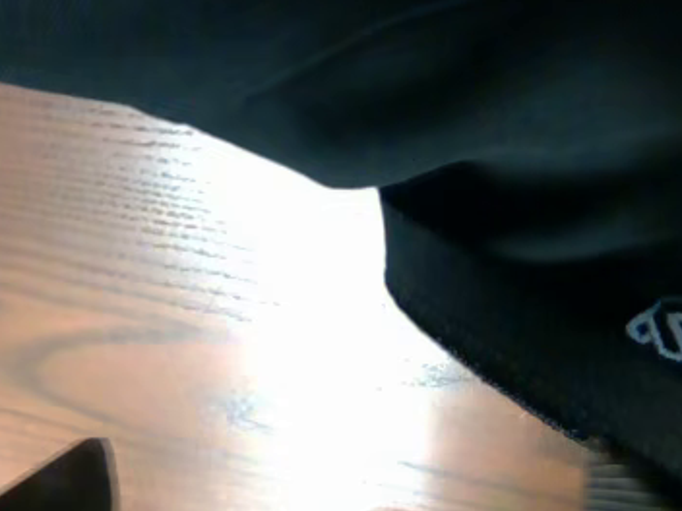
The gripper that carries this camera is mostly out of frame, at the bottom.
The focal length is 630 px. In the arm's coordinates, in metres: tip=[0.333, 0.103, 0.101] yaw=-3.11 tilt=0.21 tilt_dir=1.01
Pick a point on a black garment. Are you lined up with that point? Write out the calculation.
Black garment: at (624, 291)
Spot straight below the gripper: (376, 267)
Gap right in the picture ≈ 0.047 m
Gap up in the picture ≈ 0.012 m (measured in the arm's xy plane; from this camera angle, the point appears below the landing spot)
Picture right, in the arm's axes = (cos(yaw), sin(yaw)) = (cos(-3.11), sin(-3.11)) = (-1.000, -0.032)
Picture up, in the arm's axes = (-sin(yaw), cos(yaw)) = (0.032, -1.000)
Move = gap right × picture right + gap up × picture up = 0.047 × (-1.000, -0.032) + 0.012 × (0.032, -1.000) = (-0.047, -0.014) m
Goal = tip + move = (0.333, 0.103) + (-0.047, -0.014) = (0.286, 0.089) m
Distance to move = √((-0.047)² + (-0.014)²) = 0.049 m
Lined up (within 0.02 m)? 0.049 ≥ 0.02, so no
